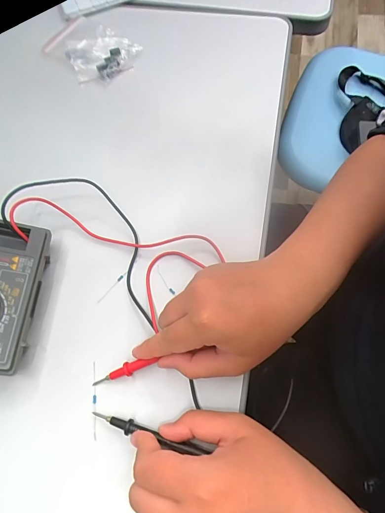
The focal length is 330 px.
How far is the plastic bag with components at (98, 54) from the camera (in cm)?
40.3
